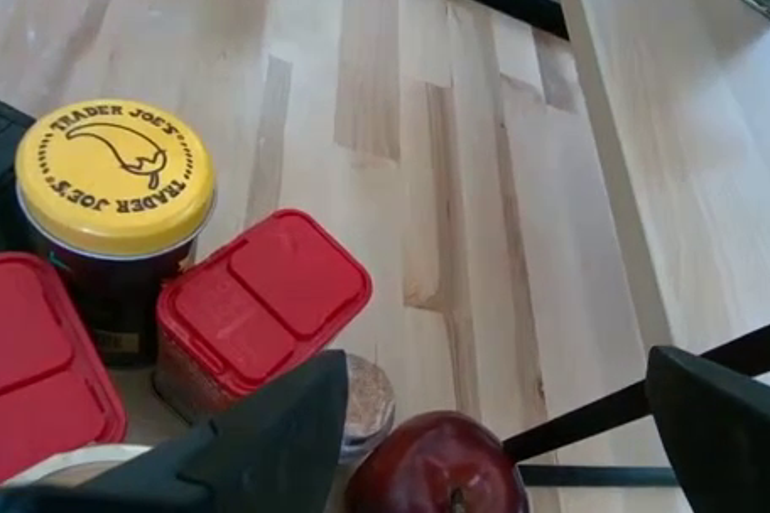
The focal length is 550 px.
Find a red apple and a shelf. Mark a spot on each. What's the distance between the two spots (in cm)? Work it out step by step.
Red apple: pixel (433, 496), depth ≈ 18.8 cm
Shelf: pixel (715, 166), depth ≈ 22.4 cm
Offset across the image ≈ 16.7 cm
Depth offset = 22.4 − 18.8 = 3.6 cm
Distance = √(offset across the image² + depth offset²) = √(16.7² + 3.6²) = 17.1 cm
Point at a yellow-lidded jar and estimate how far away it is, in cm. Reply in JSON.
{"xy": [115, 171], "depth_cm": 14.7}
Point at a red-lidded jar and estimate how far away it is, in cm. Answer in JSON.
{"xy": [265, 304], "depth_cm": 18.0}
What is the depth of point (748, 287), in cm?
19.5
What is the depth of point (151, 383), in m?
0.227
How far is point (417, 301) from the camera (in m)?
0.306
